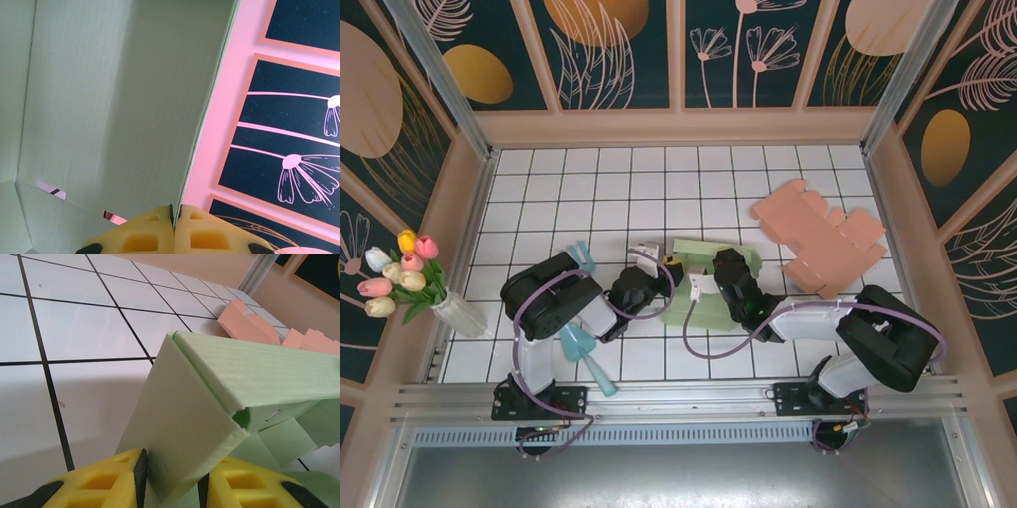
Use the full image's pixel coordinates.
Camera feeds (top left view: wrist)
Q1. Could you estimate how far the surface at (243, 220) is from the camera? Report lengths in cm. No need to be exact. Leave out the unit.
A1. 59

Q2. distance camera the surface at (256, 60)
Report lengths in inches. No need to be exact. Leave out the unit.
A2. 19

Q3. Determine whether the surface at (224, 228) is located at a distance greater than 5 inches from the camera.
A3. no

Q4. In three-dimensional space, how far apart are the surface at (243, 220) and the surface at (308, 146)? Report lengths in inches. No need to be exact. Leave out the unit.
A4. 9

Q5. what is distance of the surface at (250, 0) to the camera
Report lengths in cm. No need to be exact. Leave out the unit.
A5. 47

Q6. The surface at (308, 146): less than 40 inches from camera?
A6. yes

